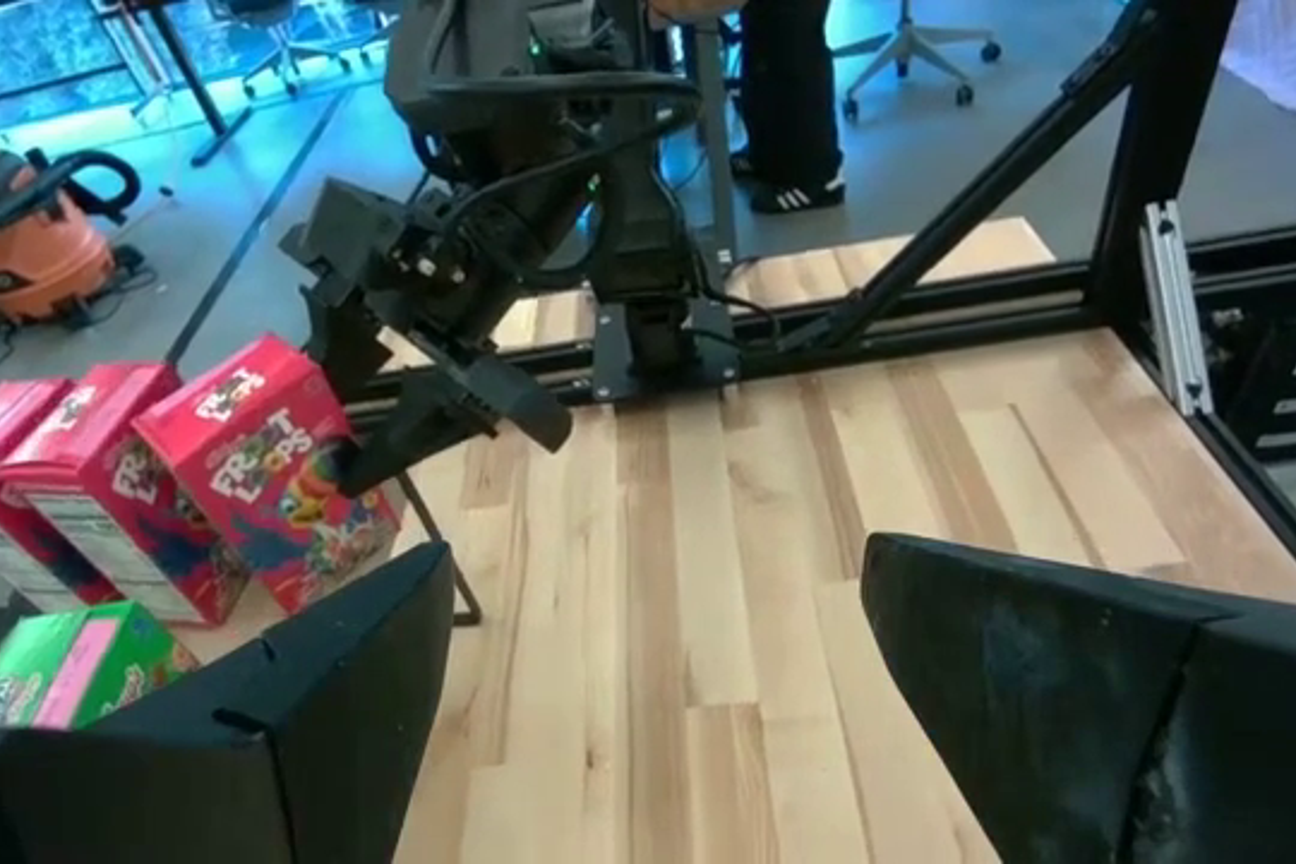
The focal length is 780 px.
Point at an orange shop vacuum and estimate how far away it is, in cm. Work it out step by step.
Pixel: (25, 243)
Endpoints: (0, 328), (7, 153)
Span in the image = √((7 − 0)² + (328 − 153)²) = 175 px
True span ≈ 69.0 cm
Depth = focal length × true span / span in the image = 780 × 69.0 / 175 = 307.5 cm
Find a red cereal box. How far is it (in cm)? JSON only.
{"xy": [82, 469], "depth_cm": 31.4}
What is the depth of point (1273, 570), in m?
0.460
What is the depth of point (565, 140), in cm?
35.0
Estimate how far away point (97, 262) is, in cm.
306.8
